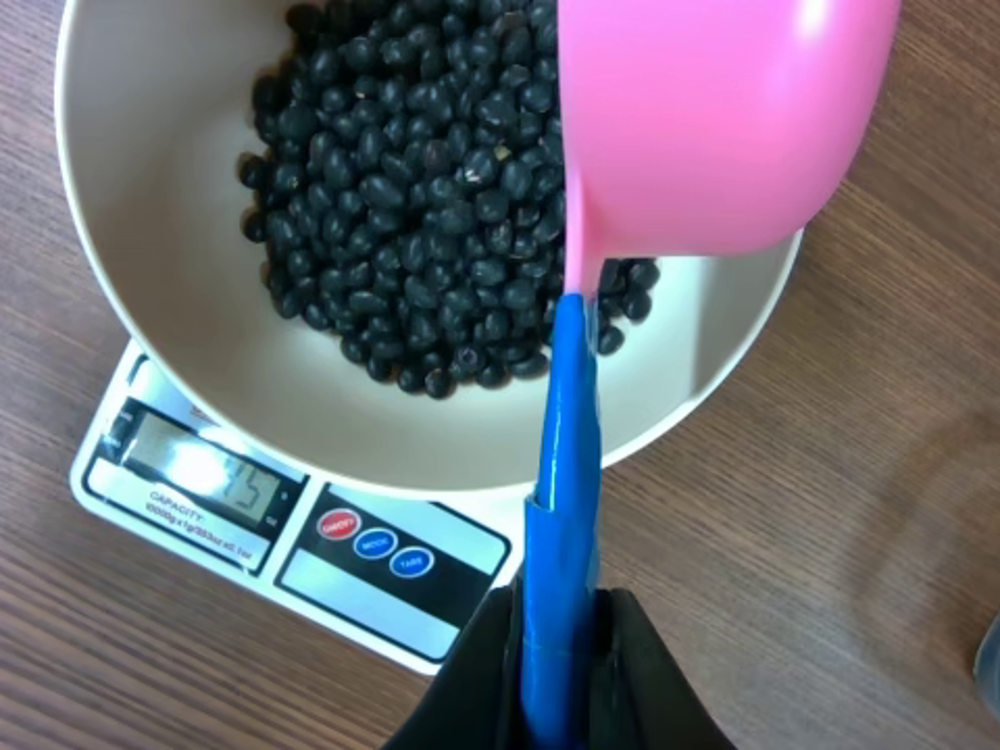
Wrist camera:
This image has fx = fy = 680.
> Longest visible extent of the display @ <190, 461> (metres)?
0.049
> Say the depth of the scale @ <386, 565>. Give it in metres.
0.238
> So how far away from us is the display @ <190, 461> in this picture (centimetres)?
23.0
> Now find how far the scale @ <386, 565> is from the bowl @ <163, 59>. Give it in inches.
6.6
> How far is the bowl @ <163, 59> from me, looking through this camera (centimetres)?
16.2
